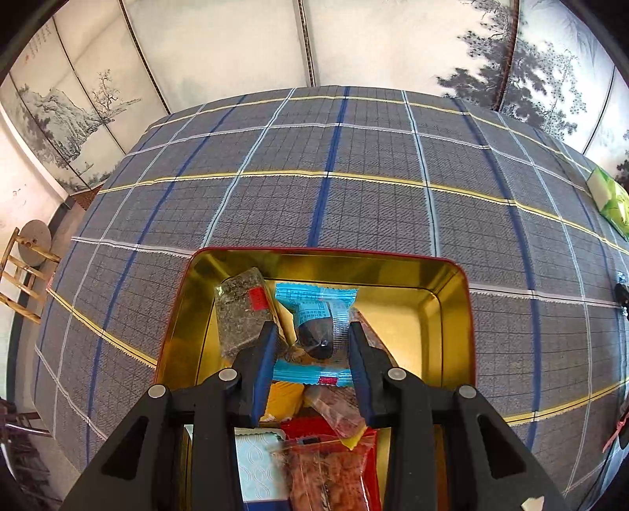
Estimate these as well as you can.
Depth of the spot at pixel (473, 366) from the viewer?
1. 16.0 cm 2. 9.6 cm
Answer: 2.
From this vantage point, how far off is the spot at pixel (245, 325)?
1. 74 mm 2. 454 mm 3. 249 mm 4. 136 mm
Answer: 4.
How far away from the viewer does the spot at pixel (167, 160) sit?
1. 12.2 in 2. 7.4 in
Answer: 1.
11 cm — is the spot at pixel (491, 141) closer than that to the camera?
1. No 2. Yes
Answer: 1.
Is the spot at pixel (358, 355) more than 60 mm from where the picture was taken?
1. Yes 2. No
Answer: 1.
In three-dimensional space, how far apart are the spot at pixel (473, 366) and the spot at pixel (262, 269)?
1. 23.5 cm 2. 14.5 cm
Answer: 2.
